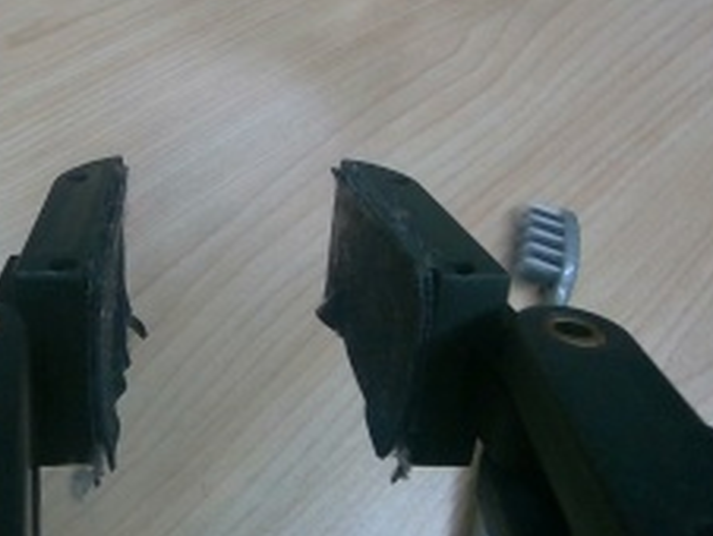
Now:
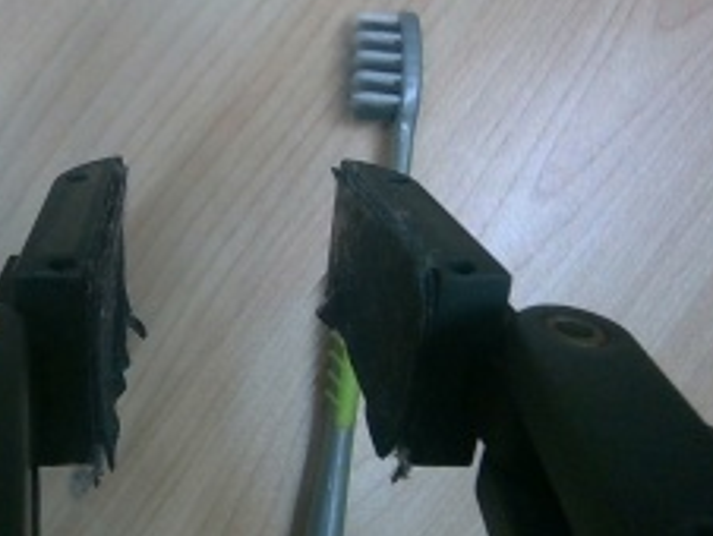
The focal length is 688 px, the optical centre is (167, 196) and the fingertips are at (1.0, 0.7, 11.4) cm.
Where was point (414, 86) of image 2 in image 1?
[573, 263]
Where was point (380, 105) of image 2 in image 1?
[544, 271]
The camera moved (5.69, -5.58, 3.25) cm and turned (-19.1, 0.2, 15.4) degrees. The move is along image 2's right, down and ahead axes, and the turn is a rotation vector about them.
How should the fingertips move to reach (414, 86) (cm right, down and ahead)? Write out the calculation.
Match in image 1: (573, 263)
Lens distortion: small
Corrected for the turn = (573, 263) rotated by (19.1, -0.2, -15.4) degrees = (562, -84)
Shift in y = -84 − 86 = -170 px
Pixels from centre = -84 − 196 = -280 px
Depth = (focal length × move down − pixels from centre × move ahead) ÷ shift = (688 × (-5.58) − (-280) × 3.25) ÷ (-170) = (-3839.04 − (-910)) ÷ (-170) = -2929.04 ÷ (-170) = 17.2 cm
Right of the camera = (x − centre x) × depth ÷ focal length = (414 − 167) × 17.2 ÷ 688 = 6.2 cm
Down from the camera = (y − centre y) × depth ÷ focal length = (86 − 196) × 17.2 ÷ 688 = -2.8 cm
From the fingertips = (right, down, depth) − fingertips = (6.2, -2.8, 17.2) − (1.0, 0.7, 11.4) = (5.2, -3.5, 5.8) cm
If I closed now, would that point be between the fingertips? no
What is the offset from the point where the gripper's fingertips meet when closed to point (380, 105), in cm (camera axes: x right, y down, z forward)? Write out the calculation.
Match in image 1: (544, 271)
Lens distortion: small
Corrected for the turn = (544, 271) rotated by (19.1, -0.2, -15.4) degrees = (533, -67)
Shift in y = -67 − 105 = -172 px
Pixels from centre = -67 − 196 = -263 px
Depth = (focal length × move down − pixels from centre × move ahead) ÷ shift = (688 × (-5.58) − (-263) × 3.25) ÷ (-172) = (-3839.04 − (-854.75)) ÷ (-172) = -2984.29 ÷ (-172) = 17.4 cm
Right of the camera = (x − centre x) × depth ÷ focal length = (380 − 167) × 17.4 ÷ 688 = 5.4 cm
Down from the camera = (y − centre y) × depth ÷ focal length = (105 − 196) × 17.4 ÷ 688 = -2.3 cm
From the fingertips = (right, down, depth) − fingertips = (5.4, -2.3, 17.4) − (1.0, 0.7, 11.4) = (4.4, -3.0, 6.0) cm
If I closed now, would that point be between the fingertips? no
